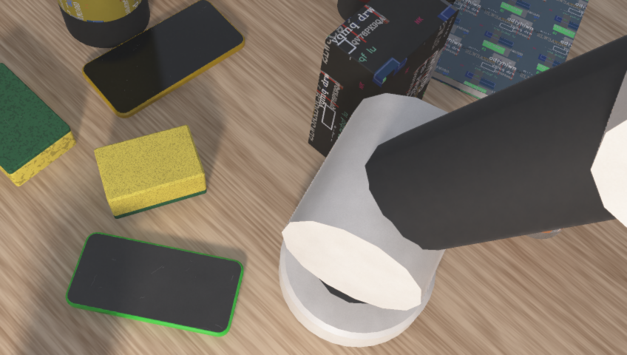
Compare the depth of the sponge near column 28, row 130 and the spot at column 482, row 85; which is closer to the camera? Tell me briefly.
Answer:
Should be the sponge near column 28, row 130.
Of the spot at column 449, row 226 and the spot at column 137, row 314, which is a longer way from the camera? Tell me briefly.
Answer:
The spot at column 137, row 314.
From where this photo was taken, how far away is the phone near column 156, row 284? Tell me briefly.
Answer:
Its depth is about 56.7cm.
how far away is the spot at column 186, row 271 from the camera in this shot
Tell me briefly.
Answer:
57.5cm, roughly.
Is the spot at column 384, row 244 nearer to the camera than the spot at column 130, row 90, or the other way round? Tell me briefly.
Answer:
It's the spot at column 384, row 244.
How far does the camera sit from the spot at column 318, row 142? Tell me briefly.
Answer:
The camera is 63.8cm from the spot at column 318, row 142.
